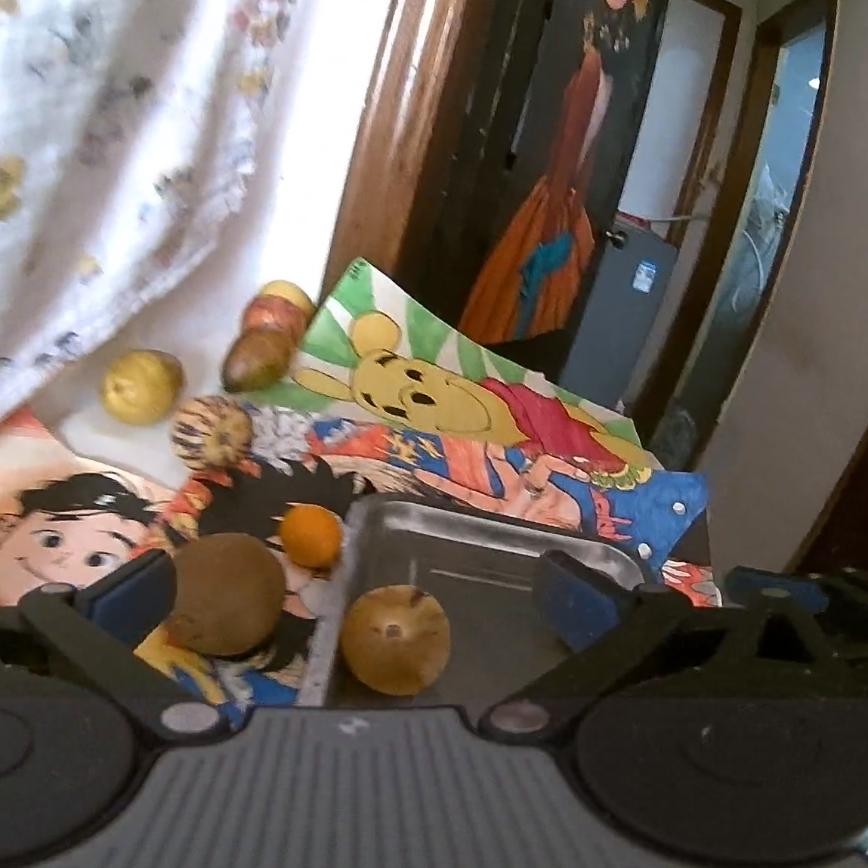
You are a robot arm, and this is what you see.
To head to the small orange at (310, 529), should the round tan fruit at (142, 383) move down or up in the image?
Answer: down
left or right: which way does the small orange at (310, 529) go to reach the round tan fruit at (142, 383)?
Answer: left
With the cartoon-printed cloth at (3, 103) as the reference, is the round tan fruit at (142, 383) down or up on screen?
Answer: down
